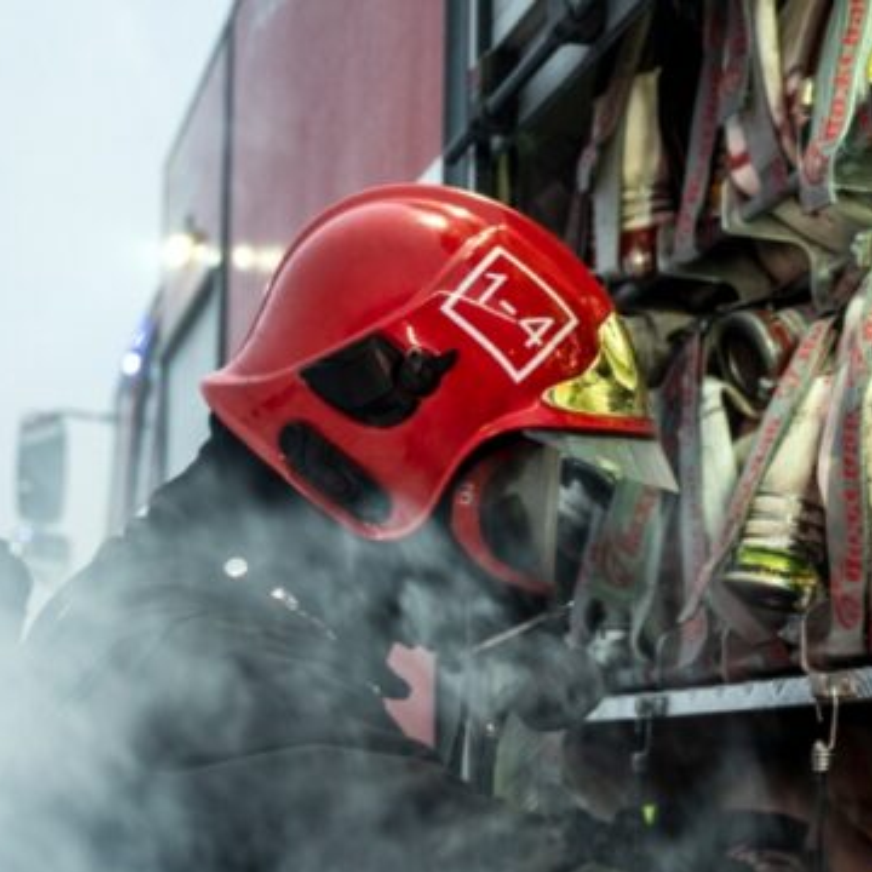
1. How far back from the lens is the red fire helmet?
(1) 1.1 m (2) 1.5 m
(2)
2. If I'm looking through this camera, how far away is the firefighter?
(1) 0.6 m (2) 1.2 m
(2)
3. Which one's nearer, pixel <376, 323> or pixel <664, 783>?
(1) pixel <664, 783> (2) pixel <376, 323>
(2)
